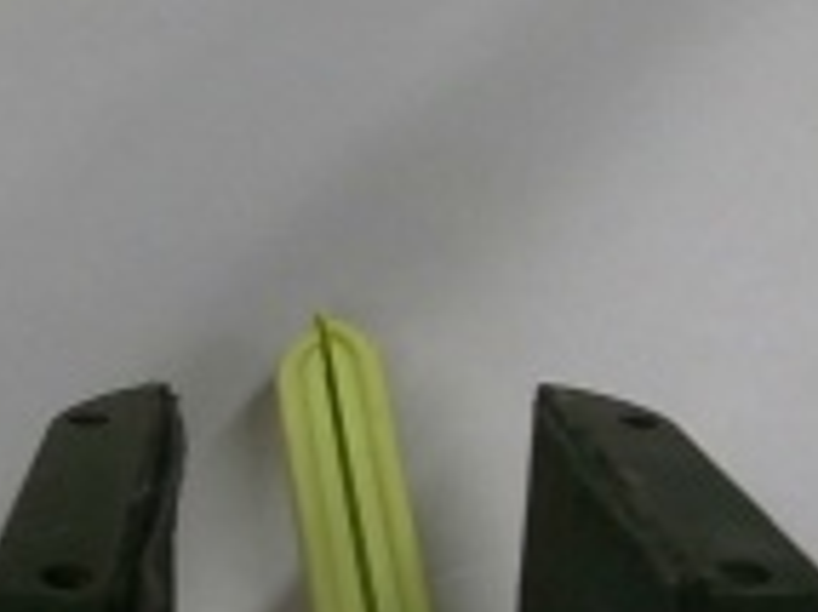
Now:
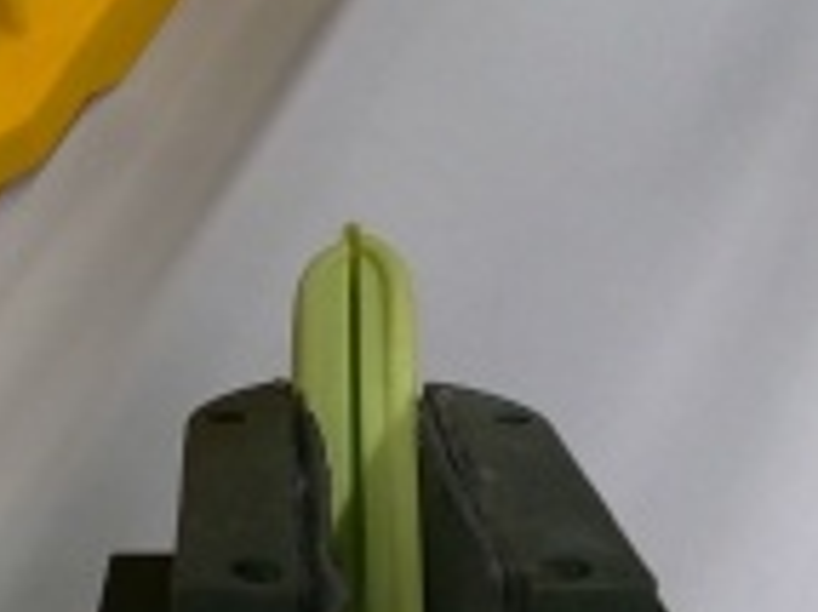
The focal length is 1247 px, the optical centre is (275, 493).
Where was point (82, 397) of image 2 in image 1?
out of view
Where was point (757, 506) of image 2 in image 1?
[639, 130]
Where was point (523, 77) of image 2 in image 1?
out of view
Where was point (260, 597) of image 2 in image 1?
on the gripper
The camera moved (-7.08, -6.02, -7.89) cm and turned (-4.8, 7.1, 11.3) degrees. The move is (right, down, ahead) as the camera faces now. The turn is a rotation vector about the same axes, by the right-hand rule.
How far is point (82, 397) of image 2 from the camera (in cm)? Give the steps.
Same point in image 1: out of view, so can't triangulate
Depth by eye ~ 22.5 cm
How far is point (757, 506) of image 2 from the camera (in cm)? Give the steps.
Same point in image 1: (639, 130)
Lens distortion: small
Corrected for the turn = (639, 130) rotated by (4.8, -7.1, -11.3) degrees = (398, -26)
Disparity in y = -26 - 506 = -532 px
Pixels from centre = -26 - 493 = -519 px
Depth = (focal length * move down - pixels from centre * move ahead) / disparity = (1247 * (-6.02) - (-519) * (-7.89)) / (-532) = (-7506.94 - 4094.91) / (-532) = -11601.85 / (-532) = 21.8 cm
